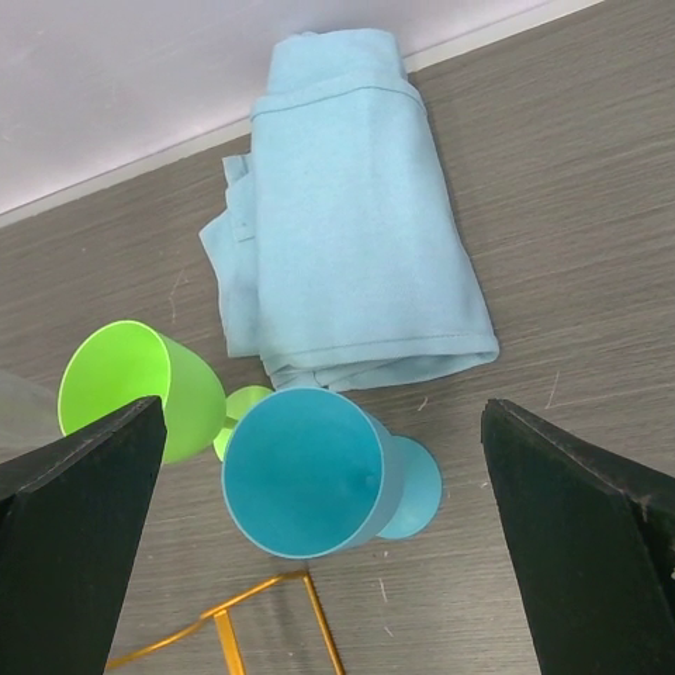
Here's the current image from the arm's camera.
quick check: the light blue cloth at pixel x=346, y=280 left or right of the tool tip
Right.
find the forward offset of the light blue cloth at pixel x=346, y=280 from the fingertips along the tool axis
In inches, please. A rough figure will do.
9 inches.
